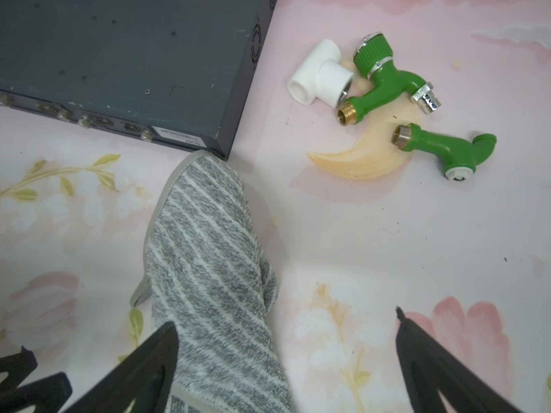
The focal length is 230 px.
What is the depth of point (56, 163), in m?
0.258
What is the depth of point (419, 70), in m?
0.289
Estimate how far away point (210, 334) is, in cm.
16.4
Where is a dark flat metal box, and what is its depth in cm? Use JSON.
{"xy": [101, 72], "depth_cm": 23.7}
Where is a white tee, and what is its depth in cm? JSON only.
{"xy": [319, 80], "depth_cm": 24.6}
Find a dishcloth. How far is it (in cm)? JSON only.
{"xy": [208, 250], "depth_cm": 18.0}
